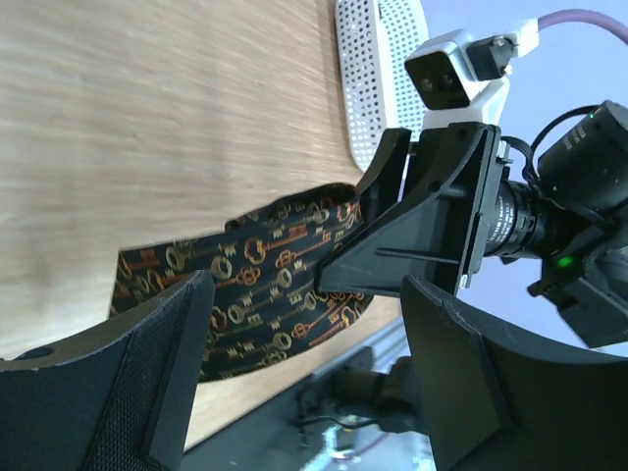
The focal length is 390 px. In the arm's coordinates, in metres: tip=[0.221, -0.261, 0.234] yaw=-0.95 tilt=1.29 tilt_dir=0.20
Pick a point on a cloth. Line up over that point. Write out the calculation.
Cloth: pixel (269, 313)
Where the gripper would land: (58, 297)
Error right in the picture: about 0.025 m
Error up in the picture: about -0.012 m
Picture right, in the arm's axes = (cos(yaw), sin(yaw)) = (cos(-0.95), sin(-0.95)) = (0.582, -0.813)
Picture up, in the arm's axes = (-sin(yaw), cos(yaw)) = (0.813, 0.582)
Move = error right * picture right + error up * picture up = 0.025 * (0.582, -0.813) + (-0.012) * (0.813, 0.582) = (0.005, -0.027) m
Goal = tip + move = (0.221, -0.261) + (0.005, -0.027) = (0.226, -0.288) m
Length of the move = sqrt(0.005^2 + (-0.027)^2) = 0.027 m
Lined up to begin with (within 0.02 m)? 0.027 >= 0.02, so no
